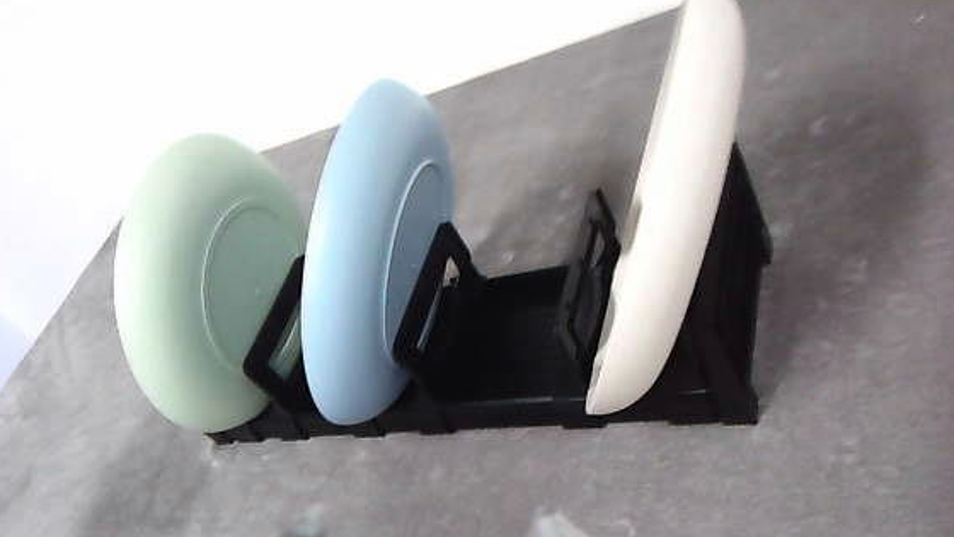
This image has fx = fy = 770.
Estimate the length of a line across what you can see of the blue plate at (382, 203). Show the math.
Real span ≈ 17.9 cm
Opposite edges: (327, 417), (413, 91)
Span in pixels = √((413 - 327)² + (417 - 91)²) = 337 px
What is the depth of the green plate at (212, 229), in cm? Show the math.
Real span ≈ 18.2 cm
Opposite edges: (169, 418), (233, 142)
Span in pixels = √((233 - 169)² + (418 - 142)²) = 283 px
Distance = focal length · real span / span in pixels = 770 · 18.2 / 283 = 49.5 cm
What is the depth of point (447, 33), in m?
0.717
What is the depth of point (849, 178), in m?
0.431
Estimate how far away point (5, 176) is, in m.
1.080
